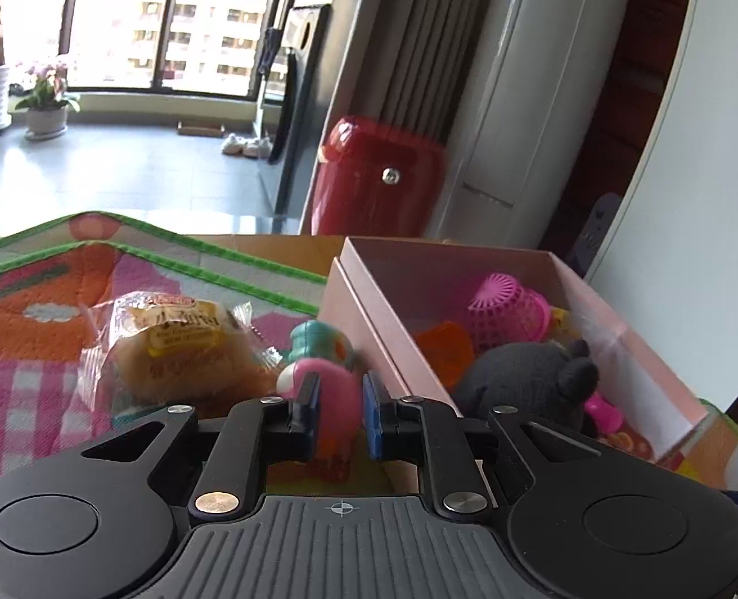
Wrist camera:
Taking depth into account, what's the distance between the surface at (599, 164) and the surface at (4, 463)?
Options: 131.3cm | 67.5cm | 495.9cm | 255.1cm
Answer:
131.3cm
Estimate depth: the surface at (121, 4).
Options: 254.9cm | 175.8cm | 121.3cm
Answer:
175.8cm
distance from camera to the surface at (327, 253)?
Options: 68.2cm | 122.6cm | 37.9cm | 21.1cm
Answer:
37.9cm
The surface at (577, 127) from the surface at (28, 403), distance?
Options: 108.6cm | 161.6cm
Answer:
108.6cm
